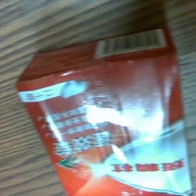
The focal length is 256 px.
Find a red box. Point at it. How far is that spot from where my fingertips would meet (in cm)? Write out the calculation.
Where the fingertips would meet: pixel (109, 166), depth ≈ 9.5 cm
Red box: pixel (105, 121), depth ≈ 11.8 cm
Ahead = object depth − fingertip depth = 11.8 − 9.5 = 2.3 cm
Right of the fingertips ≈ -0.2 cm
Down from the fingertips ≈ -1.2 cm
Distance = √(ahead² + right² + down²) = √(2.3² + (-0.2)² + (-1.2)²) = 2.6 cm
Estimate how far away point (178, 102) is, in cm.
11.1
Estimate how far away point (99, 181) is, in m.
0.14
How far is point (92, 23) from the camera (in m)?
0.13
